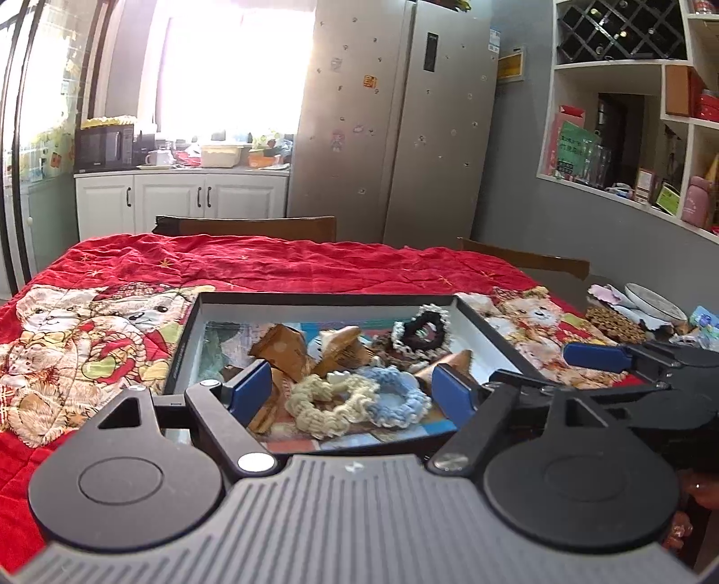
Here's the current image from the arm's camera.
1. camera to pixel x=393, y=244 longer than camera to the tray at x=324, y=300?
yes
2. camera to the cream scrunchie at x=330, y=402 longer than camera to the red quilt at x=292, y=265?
no
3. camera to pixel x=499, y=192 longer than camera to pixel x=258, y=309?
yes
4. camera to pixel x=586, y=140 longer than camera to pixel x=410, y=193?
no
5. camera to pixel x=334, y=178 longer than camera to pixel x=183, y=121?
no
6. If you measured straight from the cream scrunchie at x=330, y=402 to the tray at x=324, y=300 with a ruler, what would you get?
0.5 ft or so.
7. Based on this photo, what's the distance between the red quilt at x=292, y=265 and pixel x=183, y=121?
Approximately 6.6 ft.
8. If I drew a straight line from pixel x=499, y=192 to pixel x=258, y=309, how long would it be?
They're about 4.8 ft apart.
